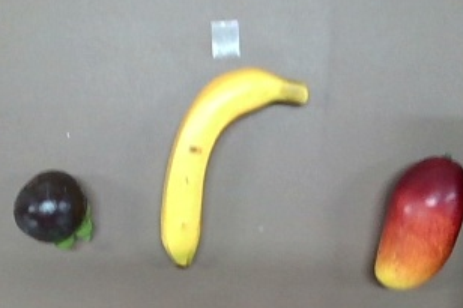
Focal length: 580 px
If something is placed just right of the dark purple fruit at (50, 209) in the picture, is it on the side of the dark purple fruit at (50, 209) that faces the banana?
=> yes
Suppose an object were set at the exact midpoint of the dark purple fruit at (50, 209) and the banana. Would it show up left of the dark purple fruit at (50, 209) in the image?
=> no
Which of the dark purple fruit at (50, 209) or the banana sits with a smaller gap to the image's lower border?
=> the dark purple fruit
